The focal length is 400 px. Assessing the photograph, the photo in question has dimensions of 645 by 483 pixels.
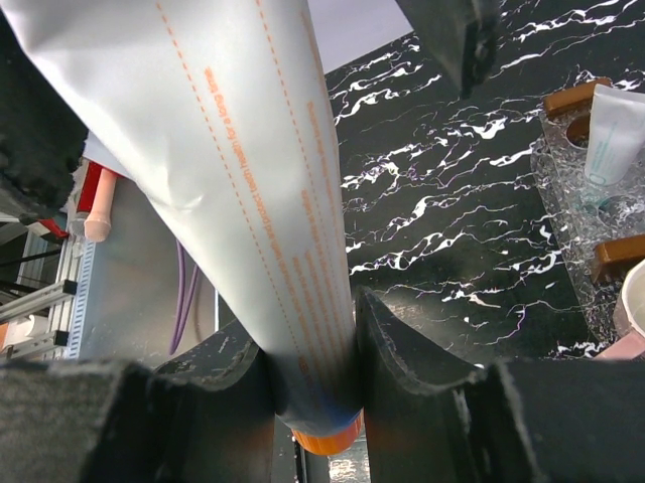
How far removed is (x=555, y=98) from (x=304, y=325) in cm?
43.5

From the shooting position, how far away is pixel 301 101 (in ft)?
0.22

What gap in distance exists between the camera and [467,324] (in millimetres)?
451

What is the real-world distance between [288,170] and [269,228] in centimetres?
1.2

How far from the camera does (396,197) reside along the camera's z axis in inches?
21.65

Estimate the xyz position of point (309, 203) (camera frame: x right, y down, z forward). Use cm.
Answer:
(-0.3, -0.8, 7.5)

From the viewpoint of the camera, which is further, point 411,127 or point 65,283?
point 65,283

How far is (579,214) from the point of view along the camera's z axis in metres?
0.42

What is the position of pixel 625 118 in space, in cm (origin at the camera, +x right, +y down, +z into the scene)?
(23.1, -9.9, 30.2)

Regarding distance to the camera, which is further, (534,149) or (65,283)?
(65,283)

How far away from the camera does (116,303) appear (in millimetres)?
744

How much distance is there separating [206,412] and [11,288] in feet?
7.37

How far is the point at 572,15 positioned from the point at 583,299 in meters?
0.39

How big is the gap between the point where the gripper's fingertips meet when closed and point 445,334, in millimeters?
350

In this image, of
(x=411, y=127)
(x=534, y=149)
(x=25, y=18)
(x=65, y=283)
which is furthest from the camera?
(x=65, y=283)

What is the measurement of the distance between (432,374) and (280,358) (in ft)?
0.14

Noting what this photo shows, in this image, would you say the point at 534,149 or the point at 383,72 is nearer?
the point at 534,149

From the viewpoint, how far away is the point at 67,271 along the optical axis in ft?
2.81

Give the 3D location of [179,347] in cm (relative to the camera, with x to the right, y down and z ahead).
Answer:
(-23.7, 16.5, 63.6)

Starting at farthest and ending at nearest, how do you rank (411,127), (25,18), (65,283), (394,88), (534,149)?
(65,283)
(394,88)
(411,127)
(534,149)
(25,18)

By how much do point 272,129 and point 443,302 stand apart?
0.44m

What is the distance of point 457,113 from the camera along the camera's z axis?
1.811 feet

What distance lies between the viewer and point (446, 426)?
0.163ft

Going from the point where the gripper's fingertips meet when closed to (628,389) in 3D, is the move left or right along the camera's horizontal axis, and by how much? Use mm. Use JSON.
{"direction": "right", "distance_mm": 27}

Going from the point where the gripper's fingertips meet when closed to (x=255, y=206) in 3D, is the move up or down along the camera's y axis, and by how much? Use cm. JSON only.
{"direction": "up", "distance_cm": 2.6}

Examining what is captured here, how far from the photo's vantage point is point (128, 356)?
681 millimetres

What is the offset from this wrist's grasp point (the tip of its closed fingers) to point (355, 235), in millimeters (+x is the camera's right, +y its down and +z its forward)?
(42, -33, 410)
